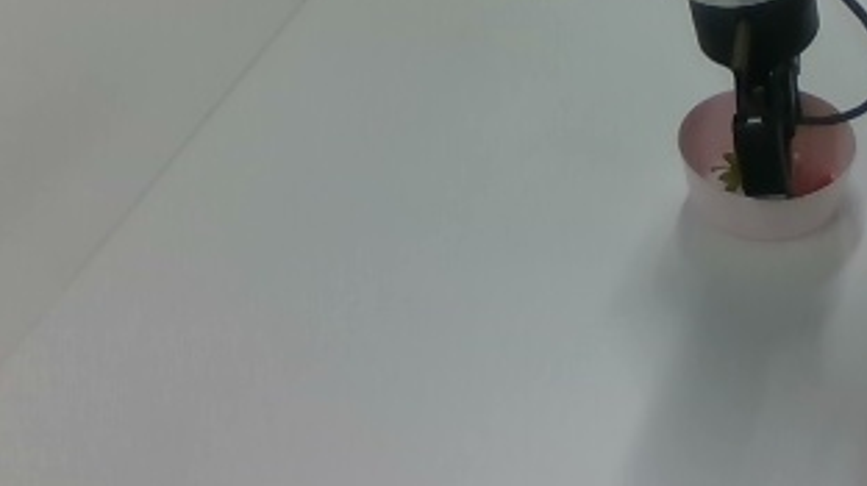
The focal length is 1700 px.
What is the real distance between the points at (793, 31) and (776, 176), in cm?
8.8
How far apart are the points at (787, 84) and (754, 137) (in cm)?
5.1
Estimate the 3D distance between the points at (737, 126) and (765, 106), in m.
0.03
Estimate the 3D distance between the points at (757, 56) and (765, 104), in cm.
3.4
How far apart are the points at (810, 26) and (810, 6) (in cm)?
1.3
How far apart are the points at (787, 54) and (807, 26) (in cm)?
2.0
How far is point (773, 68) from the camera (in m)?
0.99
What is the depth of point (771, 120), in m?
0.98
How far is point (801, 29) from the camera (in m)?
0.99
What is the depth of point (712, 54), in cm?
100.5
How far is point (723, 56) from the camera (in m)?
1.00
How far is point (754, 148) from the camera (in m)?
1.00
